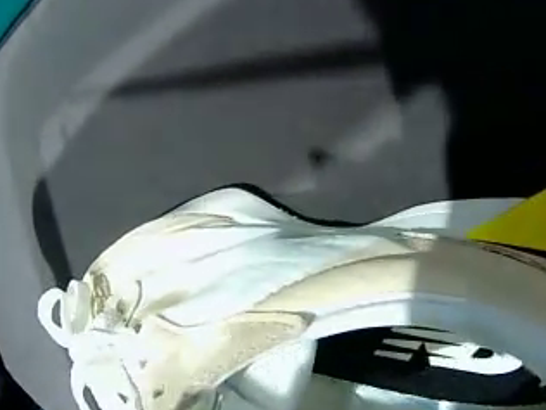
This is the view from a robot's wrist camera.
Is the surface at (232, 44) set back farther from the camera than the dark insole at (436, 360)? Yes
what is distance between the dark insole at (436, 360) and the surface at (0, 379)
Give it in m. 2.701 metres
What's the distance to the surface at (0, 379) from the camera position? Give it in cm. 174.0 centimetres
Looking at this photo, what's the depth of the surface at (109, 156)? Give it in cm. 23.9 centimetres
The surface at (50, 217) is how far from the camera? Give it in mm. 311 millimetres
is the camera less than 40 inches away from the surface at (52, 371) Yes
